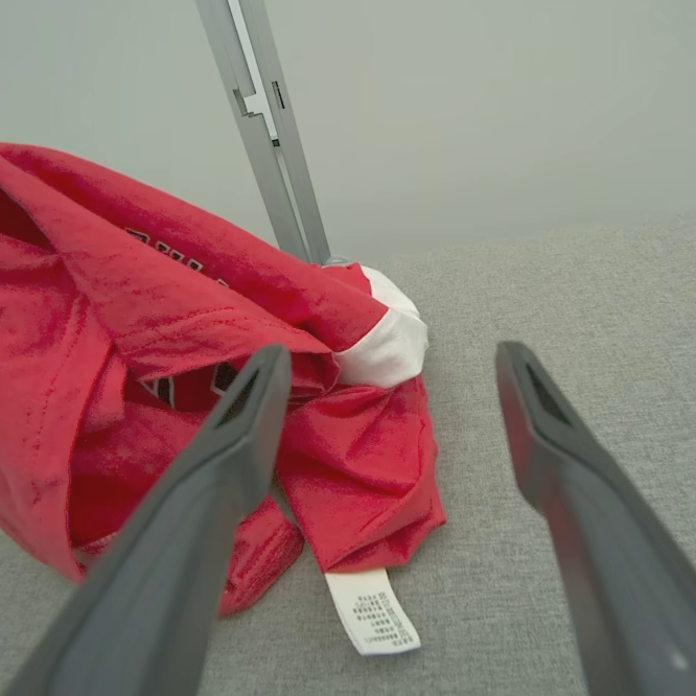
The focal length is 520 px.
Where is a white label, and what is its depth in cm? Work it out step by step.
Location: (380, 631)
Edge pixels: (342, 624), (397, 599)
Apparent size = √((397 − 342)² + (624 − 599)²) = 60 px
Actual size ≈ 2.2 cm
Depth = focal length × actual size ÷ apparent size = 520 × 2.2 ÷ 60 = 19.1 cm
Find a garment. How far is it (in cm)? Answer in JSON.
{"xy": [78, 302], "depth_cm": 18.4}
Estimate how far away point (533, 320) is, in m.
0.322
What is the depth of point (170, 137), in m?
0.722
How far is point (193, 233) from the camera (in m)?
0.200
